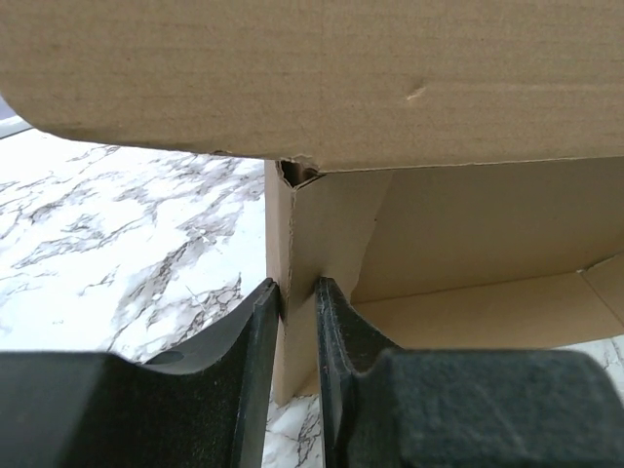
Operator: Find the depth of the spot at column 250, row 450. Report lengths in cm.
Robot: 8.5 centimeters
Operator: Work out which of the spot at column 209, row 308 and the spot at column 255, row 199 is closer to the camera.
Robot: The spot at column 209, row 308
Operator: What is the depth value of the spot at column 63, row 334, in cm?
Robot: 24.5 centimeters
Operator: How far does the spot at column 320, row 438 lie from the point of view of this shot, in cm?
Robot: 21.7 centimeters
